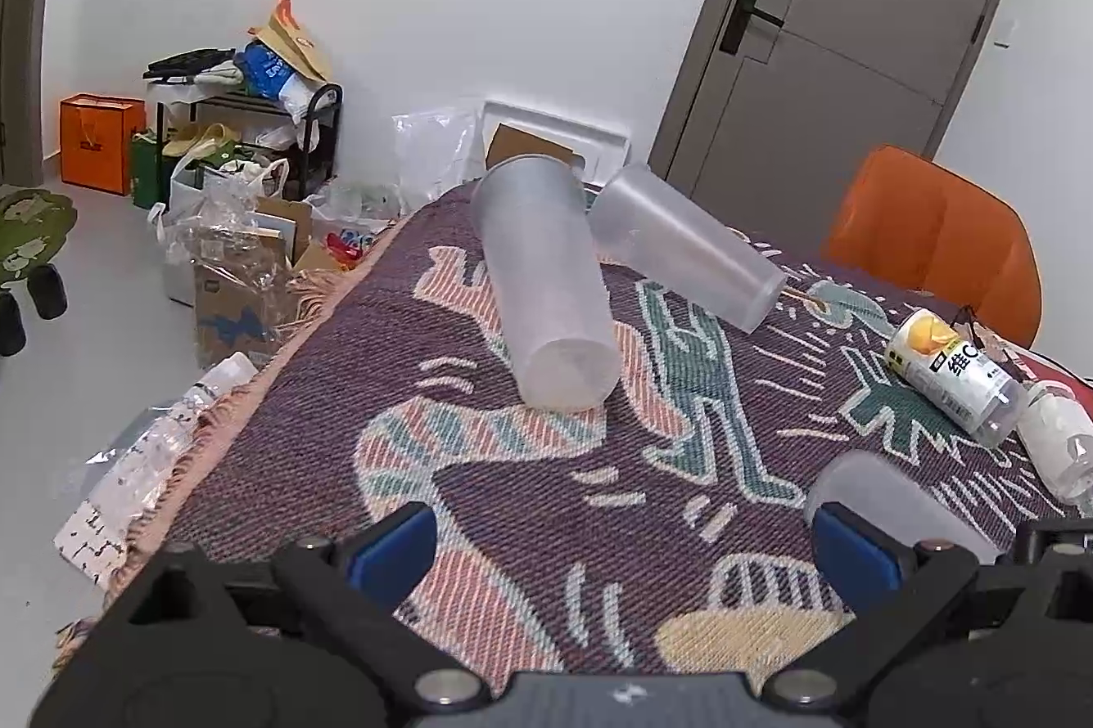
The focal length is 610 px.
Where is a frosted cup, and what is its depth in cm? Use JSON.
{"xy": [553, 303], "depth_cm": 31.0}
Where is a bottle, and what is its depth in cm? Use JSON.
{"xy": [976, 395], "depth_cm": 42.7}
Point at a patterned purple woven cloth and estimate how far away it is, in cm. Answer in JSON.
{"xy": [634, 532], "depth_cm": 27.2}
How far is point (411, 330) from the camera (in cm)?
33.6
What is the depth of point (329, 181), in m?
1.623
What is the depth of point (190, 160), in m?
1.311
